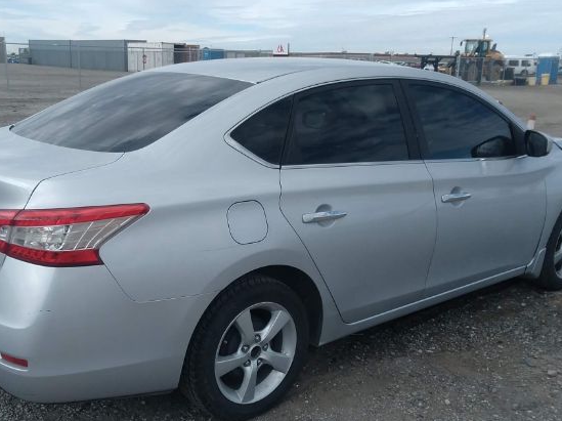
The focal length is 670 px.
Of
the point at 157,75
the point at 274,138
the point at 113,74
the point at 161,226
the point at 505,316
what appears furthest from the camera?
the point at 113,74

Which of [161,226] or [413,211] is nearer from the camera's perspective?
[161,226]

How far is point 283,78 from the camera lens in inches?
137

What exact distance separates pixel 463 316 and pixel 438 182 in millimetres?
1238

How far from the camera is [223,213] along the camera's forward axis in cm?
288

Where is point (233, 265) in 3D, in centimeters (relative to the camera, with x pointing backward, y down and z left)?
(-287, 24, 20)

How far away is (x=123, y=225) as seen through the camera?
261 cm

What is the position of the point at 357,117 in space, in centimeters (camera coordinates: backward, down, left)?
(-365, -50, -41)

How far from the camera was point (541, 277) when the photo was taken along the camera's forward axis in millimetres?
4982

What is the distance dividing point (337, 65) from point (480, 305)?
7.05ft

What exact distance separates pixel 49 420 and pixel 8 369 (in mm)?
712

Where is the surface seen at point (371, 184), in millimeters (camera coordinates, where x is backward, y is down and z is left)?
(-3512, -131, -466)

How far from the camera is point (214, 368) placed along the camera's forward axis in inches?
117

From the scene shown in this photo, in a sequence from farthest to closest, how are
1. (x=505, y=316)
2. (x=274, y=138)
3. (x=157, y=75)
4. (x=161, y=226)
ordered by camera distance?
1. (x=505, y=316)
2. (x=157, y=75)
3. (x=274, y=138)
4. (x=161, y=226)

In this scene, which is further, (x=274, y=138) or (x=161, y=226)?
(x=274, y=138)

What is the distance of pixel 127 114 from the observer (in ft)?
11.1

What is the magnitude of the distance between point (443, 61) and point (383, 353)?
32.9m

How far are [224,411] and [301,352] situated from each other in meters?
0.51

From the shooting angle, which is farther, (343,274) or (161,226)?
(343,274)

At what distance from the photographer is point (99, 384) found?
2679mm

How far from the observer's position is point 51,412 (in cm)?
324

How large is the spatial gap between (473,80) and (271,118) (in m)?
38.6

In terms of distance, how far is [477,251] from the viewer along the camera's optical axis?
420 centimetres
